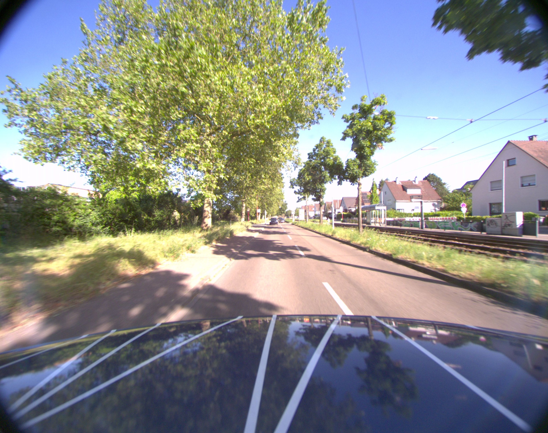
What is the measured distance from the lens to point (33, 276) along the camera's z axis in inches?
173

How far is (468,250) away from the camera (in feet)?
29.4

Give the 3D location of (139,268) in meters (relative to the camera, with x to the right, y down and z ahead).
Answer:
(-3.66, 1.34, 5.21)

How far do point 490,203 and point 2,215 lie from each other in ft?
150

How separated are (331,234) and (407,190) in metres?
47.1

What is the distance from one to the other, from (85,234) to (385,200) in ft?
195

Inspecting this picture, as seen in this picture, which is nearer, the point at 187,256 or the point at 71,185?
the point at 187,256

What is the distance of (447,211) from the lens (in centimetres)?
4824

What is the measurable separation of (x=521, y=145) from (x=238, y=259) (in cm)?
3880

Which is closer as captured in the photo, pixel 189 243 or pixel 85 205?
pixel 189 243

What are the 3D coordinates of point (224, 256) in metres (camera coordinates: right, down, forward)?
(-2.17, 1.60, 8.26)

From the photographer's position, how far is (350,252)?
9055 mm

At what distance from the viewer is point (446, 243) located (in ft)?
38.3

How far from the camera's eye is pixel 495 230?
12.4 metres

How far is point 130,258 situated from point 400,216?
4898 cm

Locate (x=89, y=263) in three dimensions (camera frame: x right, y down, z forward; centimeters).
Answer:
(-440, 107, 456)

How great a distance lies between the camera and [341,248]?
32.8ft

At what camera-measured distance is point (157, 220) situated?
16.7 meters

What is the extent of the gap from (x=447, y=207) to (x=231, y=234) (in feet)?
190

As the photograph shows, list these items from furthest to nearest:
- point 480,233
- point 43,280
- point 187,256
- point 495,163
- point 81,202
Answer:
point 495,163 > point 480,233 > point 81,202 > point 187,256 > point 43,280

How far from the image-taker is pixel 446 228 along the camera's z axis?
16.3 meters

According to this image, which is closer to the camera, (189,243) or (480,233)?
(189,243)

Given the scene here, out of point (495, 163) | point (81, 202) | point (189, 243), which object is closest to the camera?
point (189, 243)
